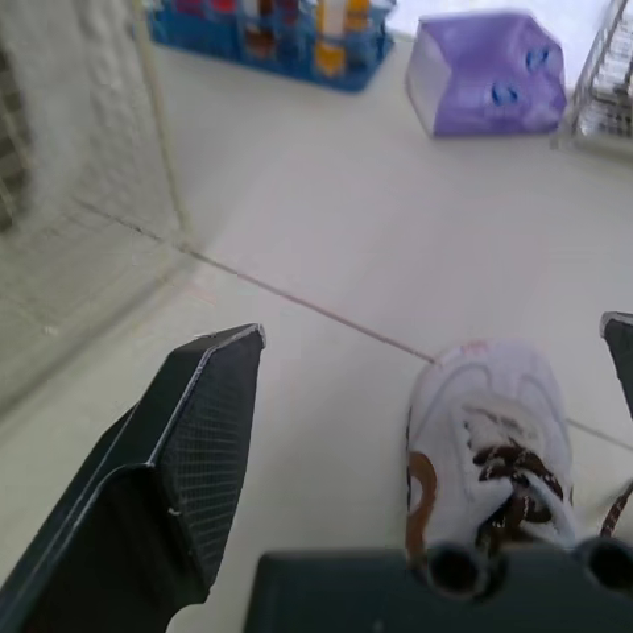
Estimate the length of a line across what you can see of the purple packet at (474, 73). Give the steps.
Real size ≈ 13.6 cm
Opposite edges: (405, 76), (563, 71)
Apparent size = sqrt((563 - 405)^2 + (76 - 71)^2) = 158 px
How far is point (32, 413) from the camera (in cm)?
23.9
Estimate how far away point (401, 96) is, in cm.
48.0
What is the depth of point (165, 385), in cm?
7.1
